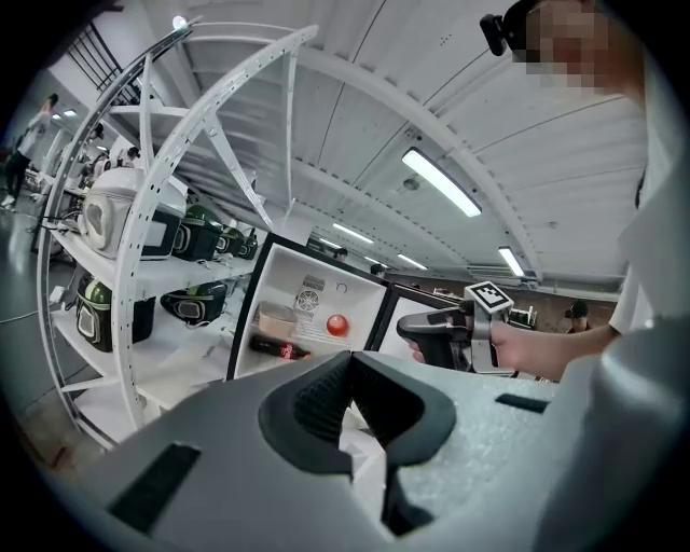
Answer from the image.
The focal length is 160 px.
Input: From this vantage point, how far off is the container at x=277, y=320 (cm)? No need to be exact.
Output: 42 centimetres.
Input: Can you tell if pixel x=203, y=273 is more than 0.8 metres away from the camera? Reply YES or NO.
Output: NO.
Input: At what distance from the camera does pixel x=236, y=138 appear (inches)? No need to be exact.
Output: 32 inches.
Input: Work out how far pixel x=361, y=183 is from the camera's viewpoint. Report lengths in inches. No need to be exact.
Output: 103 inches.
